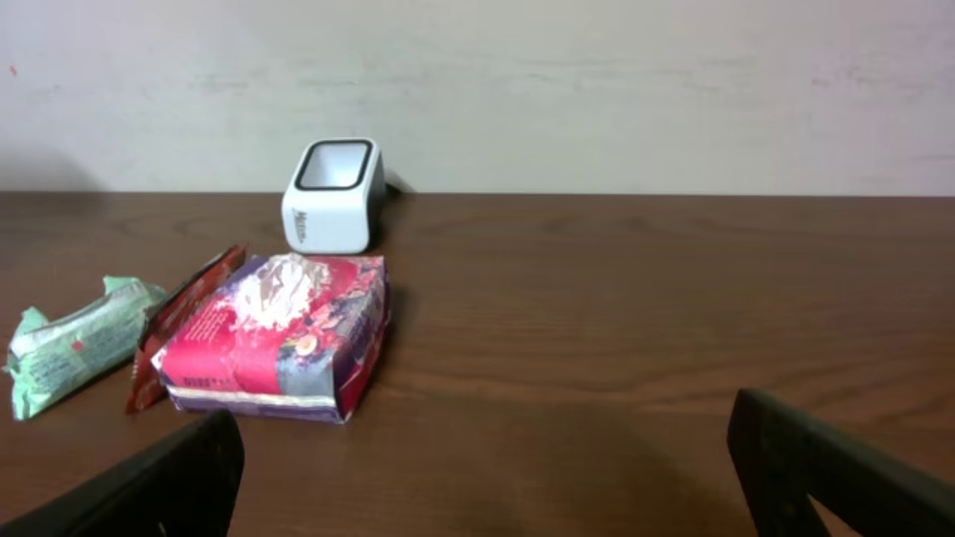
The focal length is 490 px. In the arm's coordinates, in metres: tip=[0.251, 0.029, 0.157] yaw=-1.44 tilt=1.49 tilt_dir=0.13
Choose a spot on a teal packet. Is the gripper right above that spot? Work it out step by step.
Teal packet: pixel (67, 349)
Going straight down, the gripper lands: below the picture
Error right in the picture ≈ -0.285 m
Error up in the picture ≈ 0.195 m
Picture right, in the arm's axes = (cos(yaw), sin(yaw)) = (cos(-1.44), sin(-1.44)) = (0.130, -0.991)
Picture up, in the arm's axes = (-sin(yaw), cos(yaw)) = (0.991, 0.130)
Move = error right * picture right + error up * picture up = -0.285 * (0.130, -0.991) + 0.195 * (0.991, 0.130) = (0.156, 0.308) m
New position = tip + move = (0.251, 0.029) + (0.156, 0.308) = (0.407, 0.337) m
Length of the move = sqrt(0.156^2 + 0.308^2) = 0.345 m
Lined up (within 0.02 m)? 0.345 >= 0.02, so no
